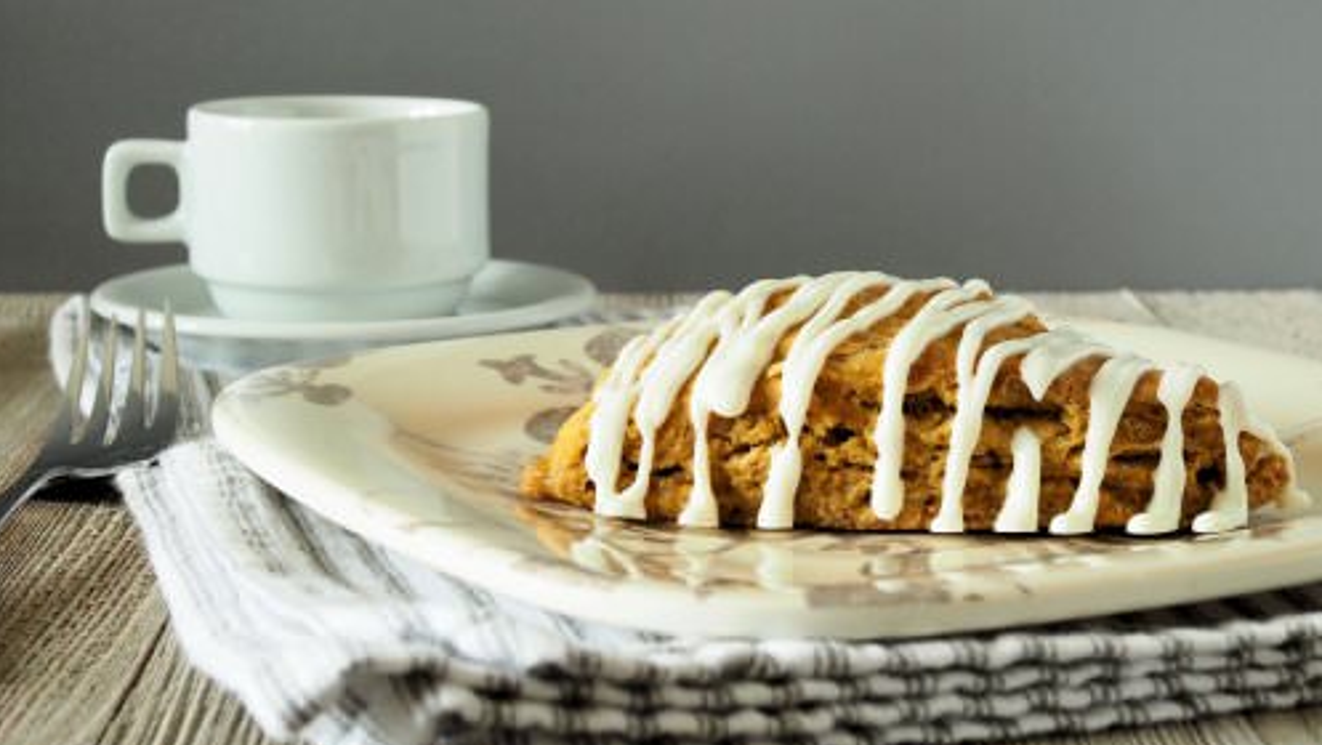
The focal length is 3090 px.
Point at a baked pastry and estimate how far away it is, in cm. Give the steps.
Position in the image: (905, 419)
Edges: (581, 408), (1278, 440)
Span in pixels = sqrt((1278 - 581)^2 + (440 - 408)^2) = 698 px
Real span ≈ 13.5 cm
Depth = focal length * real span / span in pixels = 3090 * 13.5 / 698 = 59.8 cm
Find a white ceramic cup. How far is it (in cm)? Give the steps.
Position in the image: (320, 203)
Edges: (105, 198), (488, 208)
Span in pixels = sqrt((488 - 105)^2 + (208 - 198)^2) = 383 px
Real span ≈ 9.7 cm
Depth = focal length * real span / span in pixels = 3090 * 9.7 / 383 = 78.3 cm
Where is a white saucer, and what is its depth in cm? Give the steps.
Position in the image: (323, 339)
Edges: (105, 317), (594, 296)
Span in pixels = sqrt((594 - 105)^2 + (317 - 296)^2) = 489 px
Real span ≈ 12.5 cm
Depth = focal length * real span / span in pixels = 3090 * 12.5 / 489 = 79.0 cm
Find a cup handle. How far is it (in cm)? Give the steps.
Position in the image: (121, 192)
Edges: (139, 139), (142, 243)
Span in pixels = sqrt((142 - 139)^2 + (243 - 139)^2) = 104 px
Real span ≈ 2.8 cm
Depth = focal length * real span / span in pixels = 3090 * 2.8 / 104 = 83.2 cm
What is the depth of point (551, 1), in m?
0.962
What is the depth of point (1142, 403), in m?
0.593
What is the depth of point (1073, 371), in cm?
59.6
